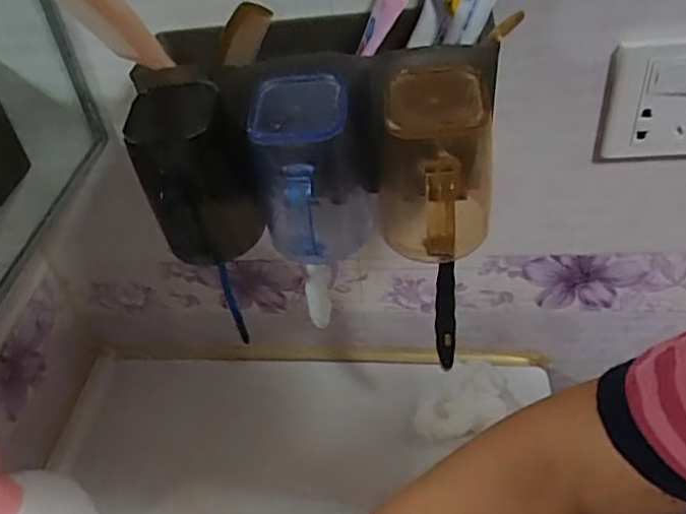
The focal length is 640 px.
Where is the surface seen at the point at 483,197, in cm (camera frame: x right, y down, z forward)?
(8.4, -3.6, 38.7)

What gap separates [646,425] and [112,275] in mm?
493

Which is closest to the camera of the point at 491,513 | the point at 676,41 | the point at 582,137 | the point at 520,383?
the point at 491,513

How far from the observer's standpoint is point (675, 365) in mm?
307

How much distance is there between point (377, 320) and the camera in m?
0.63

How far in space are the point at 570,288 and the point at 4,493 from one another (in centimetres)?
48.2

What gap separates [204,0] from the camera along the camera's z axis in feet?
1.47

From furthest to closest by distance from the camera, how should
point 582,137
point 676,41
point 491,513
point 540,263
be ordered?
point 540,263
point 582,137
point 676,41
point 491,513

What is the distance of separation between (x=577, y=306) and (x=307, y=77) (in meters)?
0.36

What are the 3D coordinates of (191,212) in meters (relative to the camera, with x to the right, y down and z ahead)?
(-0.099, -0.029, 0.409)

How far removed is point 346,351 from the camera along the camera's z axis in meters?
0.66

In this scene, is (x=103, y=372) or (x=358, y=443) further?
(x=103, y=372)

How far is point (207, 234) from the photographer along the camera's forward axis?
42.7 centimetres

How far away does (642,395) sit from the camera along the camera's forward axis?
0.31 m

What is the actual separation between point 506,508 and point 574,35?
0.30 metres

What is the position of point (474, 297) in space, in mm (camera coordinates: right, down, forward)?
(121, 37, 600)

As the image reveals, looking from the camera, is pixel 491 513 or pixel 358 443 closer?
pixel 491 513

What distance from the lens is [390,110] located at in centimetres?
35.8

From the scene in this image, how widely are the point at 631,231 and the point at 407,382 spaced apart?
24.2 centimetres

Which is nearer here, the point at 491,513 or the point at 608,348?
the point at 491,513

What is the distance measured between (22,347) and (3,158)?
17.7cm

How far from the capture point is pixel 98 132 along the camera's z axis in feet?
1.68

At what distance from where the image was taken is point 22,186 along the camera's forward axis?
1.794 ft
